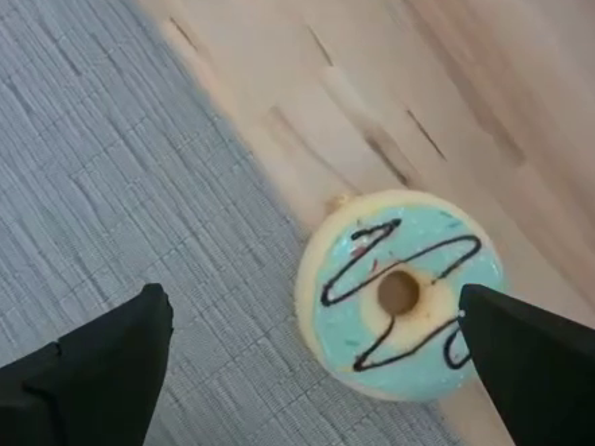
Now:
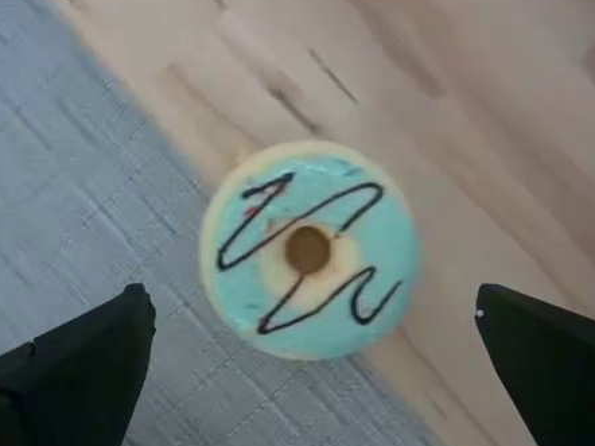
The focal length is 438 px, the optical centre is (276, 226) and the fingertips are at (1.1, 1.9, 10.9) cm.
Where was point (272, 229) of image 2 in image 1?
[375, 270]
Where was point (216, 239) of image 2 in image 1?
[323, 275]
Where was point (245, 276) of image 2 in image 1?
[347, 313]
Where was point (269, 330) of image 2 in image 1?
[365, 368]
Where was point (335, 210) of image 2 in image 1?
[436, 258]
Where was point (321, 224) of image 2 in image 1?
[417, 269]
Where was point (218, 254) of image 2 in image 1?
[324, 290]
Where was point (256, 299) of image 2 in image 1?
[355, 336]
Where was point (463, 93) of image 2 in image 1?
[543, 162]
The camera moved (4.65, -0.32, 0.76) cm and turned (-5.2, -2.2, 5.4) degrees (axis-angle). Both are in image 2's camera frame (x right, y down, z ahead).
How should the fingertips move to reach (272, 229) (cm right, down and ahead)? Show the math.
In image 1: (375, 270)
Lens distortion: small
Without the rotation = (375, 270) rotated by (5.2, 2.2, -5.4) degrees = (394, 220)
Disparity in x = 394 − 272 = 122 px
Pixels from centre = 394 − 276 = 118 px
Depth = (focal length × move right − pixels from centre × move ahead) / disparity = (438 × 4.65 − 118 × 0.76) / 122 = (2036.7 − 89.68) / 122 = 1947.02 / 122 = 16.0 cm
Right of the camera = (x − centre x) × depth / focal length = (272 − 276) × 16.0 / 438 = -0.1 cm
Down from the camera = (y − centre y) × depth / focal length = (229 − 226) × 16.0 / 438 = 0.1 cm
Offset = (right, down, depth) − fingertips = (-0.1, 0.1, 16.0) − (1.1, 1.9, 10.9) = (-1.2, -1.8, 5.1) cm
Between the fingers? no
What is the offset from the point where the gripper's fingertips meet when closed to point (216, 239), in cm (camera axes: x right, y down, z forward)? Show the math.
In image 1: (323, 275)
Lens distortion: small
Without the rotation = (323, 275) rotated by (5.2, 2.2, -5.4) degrees = (342, 230)
Disparity in x = 342 − 216 = 126 px
Pixels from centre = 342 − 276 = 66 px
Depth = (focal length × move right − pixels from centre × move ahead) / disparity = (438 × 4.65 − 66 × 0.76) / 126 = (2036.7 − 50.16) / 126 = 1986.54 / 126 = 15.8 cm
Right of the camera = (x − centre x) × depth / focal length = (216 − 276) × 15.8 / 438 = -2.2 cm
Down from the camera = (y − centre y) × depth / focal length = (239 − 226) × 15.8 / 438 = 0.5 cm
Offset = (right, down, depth) − fingertips = (-2.2, 0.5, 15.8) − (1.1, 1.9, 10.9) = (-3.3, -1.4, 4.9) cm
Between the fingers? no
